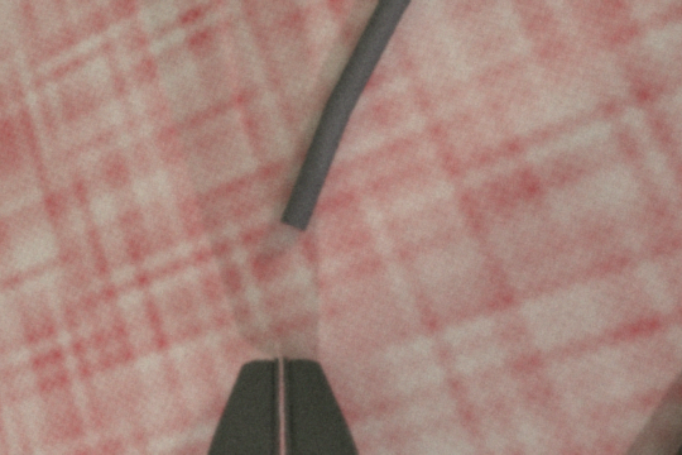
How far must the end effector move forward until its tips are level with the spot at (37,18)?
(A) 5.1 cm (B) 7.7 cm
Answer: (A)
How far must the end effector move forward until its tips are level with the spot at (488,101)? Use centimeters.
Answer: 1.3 cm.
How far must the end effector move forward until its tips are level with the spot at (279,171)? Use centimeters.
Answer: 1.9 cm.
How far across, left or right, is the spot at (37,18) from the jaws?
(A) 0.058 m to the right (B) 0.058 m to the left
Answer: (B)
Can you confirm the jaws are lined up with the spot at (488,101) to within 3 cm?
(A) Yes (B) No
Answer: (B)
